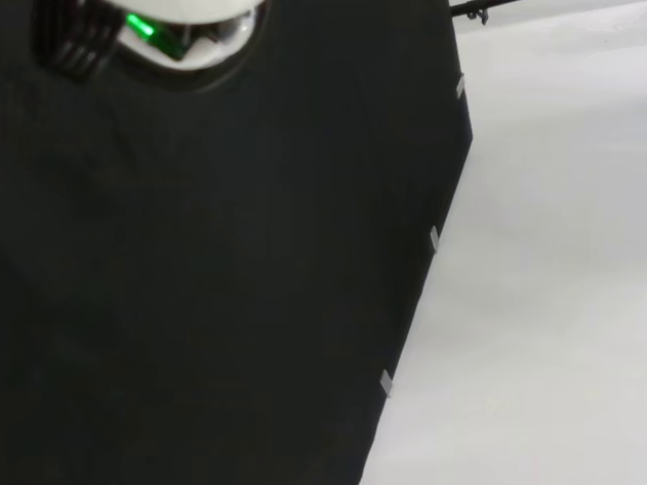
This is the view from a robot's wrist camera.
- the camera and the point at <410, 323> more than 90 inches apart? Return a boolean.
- False
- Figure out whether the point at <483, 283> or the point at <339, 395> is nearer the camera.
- The point at <339, 395>
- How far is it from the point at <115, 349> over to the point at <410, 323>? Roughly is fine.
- Approximately 22 inches
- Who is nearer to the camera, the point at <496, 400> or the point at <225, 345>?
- The point at <225, 345>
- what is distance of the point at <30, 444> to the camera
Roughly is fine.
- Approximately 14 inches
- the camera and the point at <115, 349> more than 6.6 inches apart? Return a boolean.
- True
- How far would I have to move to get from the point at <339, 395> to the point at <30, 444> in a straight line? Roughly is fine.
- Approximately 15 inches
